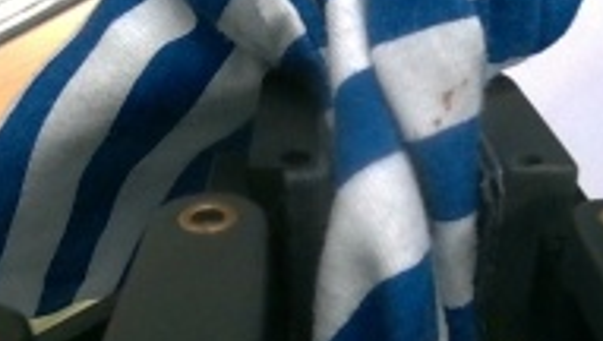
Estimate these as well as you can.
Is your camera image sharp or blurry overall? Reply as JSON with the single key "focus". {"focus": "blurry"}
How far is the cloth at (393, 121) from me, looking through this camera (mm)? ~88 mm
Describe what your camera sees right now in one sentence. A blue and white striped cloth hangs down between the dark gripper fingers, with a light surface visible behind it.
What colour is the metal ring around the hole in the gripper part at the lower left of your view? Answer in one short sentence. The ring is a brassy gold colour.
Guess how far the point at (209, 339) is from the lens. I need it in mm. ~61 mm
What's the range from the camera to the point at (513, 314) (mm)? ~88 mm
